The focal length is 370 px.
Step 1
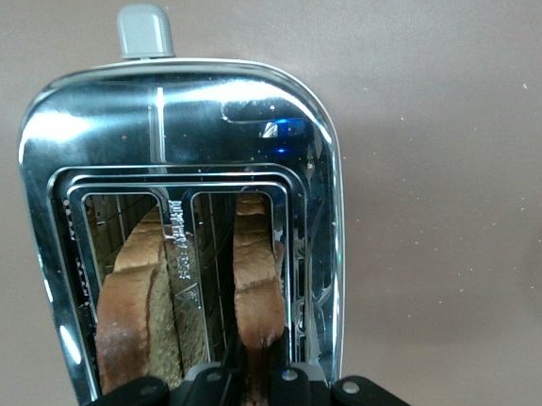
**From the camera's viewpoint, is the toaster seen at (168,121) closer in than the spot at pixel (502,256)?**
Yep

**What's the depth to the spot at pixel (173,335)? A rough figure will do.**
About 18 centimetres

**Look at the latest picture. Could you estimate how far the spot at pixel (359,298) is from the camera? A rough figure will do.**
About 38 centimetres

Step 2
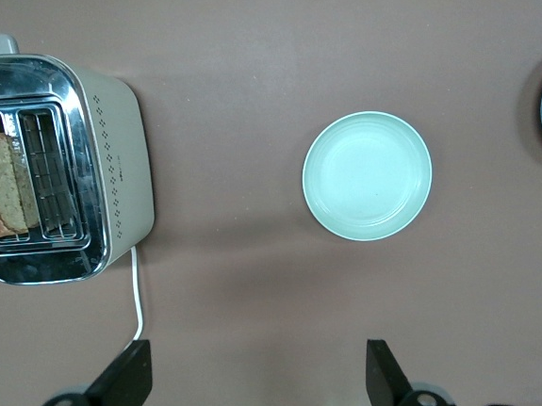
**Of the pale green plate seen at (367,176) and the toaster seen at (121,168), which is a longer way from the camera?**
The pale green plate

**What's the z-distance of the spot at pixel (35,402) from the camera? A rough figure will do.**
About 66 centimetres

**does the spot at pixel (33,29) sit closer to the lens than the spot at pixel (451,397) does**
Yep

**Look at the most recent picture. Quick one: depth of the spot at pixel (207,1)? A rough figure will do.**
About 53 centimetres

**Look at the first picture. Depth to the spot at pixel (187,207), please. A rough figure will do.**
About 17 centimetres

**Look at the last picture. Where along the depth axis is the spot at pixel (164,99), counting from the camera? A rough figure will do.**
About 56 centimetres

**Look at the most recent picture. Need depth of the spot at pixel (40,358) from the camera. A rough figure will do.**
About 64 centimetres

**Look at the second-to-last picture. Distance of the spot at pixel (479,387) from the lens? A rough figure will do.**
About 40 centimetres

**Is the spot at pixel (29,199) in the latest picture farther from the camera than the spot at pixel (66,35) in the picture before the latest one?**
Yep

